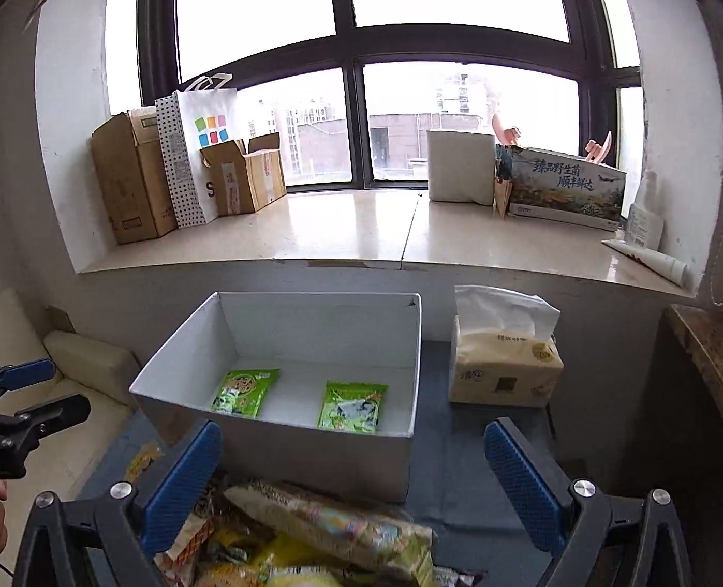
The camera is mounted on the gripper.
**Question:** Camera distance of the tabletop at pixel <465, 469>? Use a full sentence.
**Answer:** In this image, the depth of the tabletop at pixel <465, 469> is roughly 11.4 inches.

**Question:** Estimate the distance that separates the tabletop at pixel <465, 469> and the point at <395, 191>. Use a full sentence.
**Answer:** The Euclidean distance from the tabletop at pixel <465, 469> to the point at <395, 191> measures 30.1 inches.

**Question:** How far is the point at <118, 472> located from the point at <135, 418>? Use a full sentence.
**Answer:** From the point at <118, 472> to the point at <135, 418> it is 4.0 inches.

